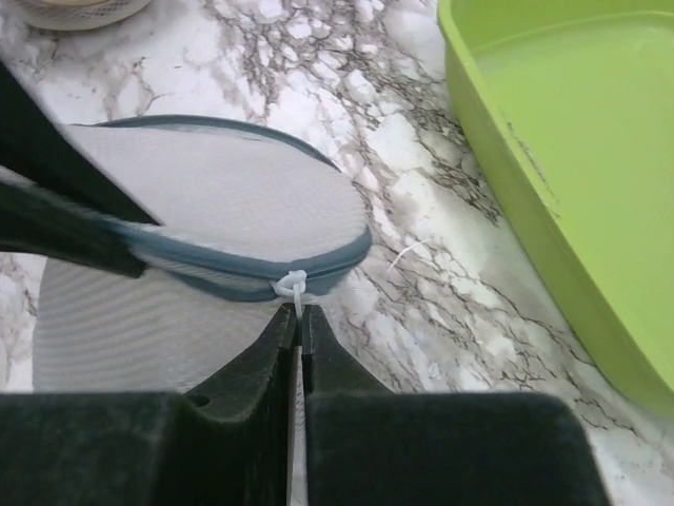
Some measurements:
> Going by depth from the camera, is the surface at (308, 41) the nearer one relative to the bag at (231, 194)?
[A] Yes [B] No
B
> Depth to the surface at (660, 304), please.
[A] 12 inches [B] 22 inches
A
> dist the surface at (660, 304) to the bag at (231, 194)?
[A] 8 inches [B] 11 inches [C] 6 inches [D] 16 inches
B
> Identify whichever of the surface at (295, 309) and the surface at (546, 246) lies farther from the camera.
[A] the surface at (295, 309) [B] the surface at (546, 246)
B
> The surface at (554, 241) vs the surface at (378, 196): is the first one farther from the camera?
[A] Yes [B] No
B
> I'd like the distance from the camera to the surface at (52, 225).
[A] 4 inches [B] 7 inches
A
